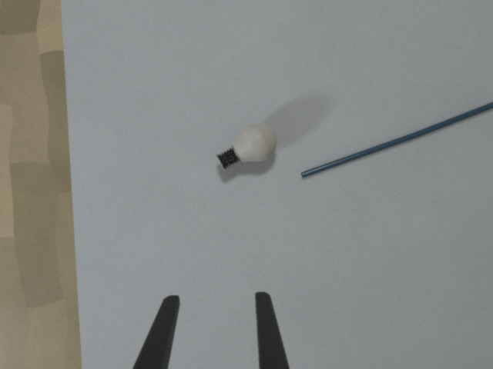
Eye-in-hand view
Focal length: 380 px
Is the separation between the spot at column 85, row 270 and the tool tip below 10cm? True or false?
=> false
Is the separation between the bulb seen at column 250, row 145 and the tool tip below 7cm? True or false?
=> false
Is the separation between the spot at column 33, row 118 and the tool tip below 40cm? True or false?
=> true
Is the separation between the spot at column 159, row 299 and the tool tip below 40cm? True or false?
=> true
